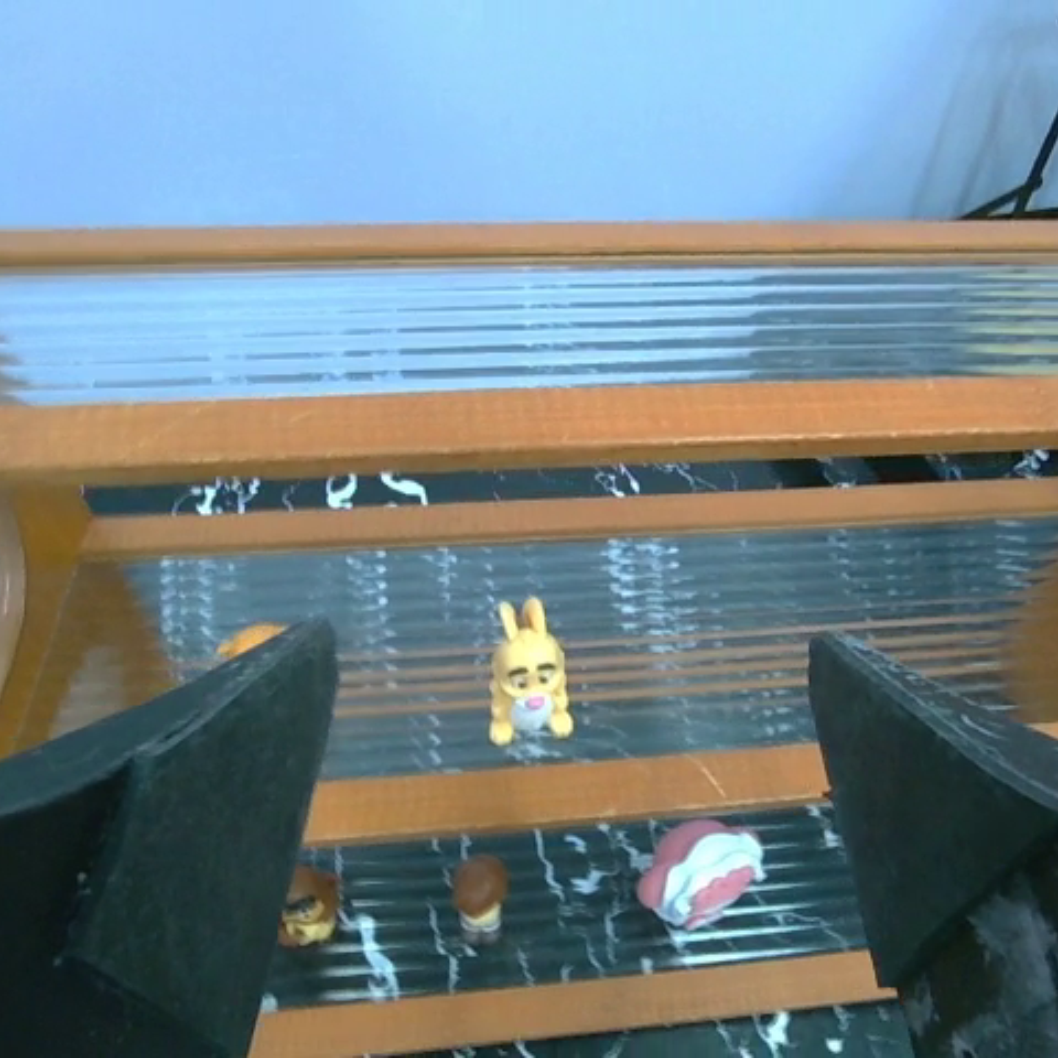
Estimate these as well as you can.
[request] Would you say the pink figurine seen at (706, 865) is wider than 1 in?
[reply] yes
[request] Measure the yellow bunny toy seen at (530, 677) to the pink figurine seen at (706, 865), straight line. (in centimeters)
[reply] 14.0 cm
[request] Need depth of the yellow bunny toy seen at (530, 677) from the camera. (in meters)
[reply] 0.280 m
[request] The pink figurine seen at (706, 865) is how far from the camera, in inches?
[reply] 14.1 in
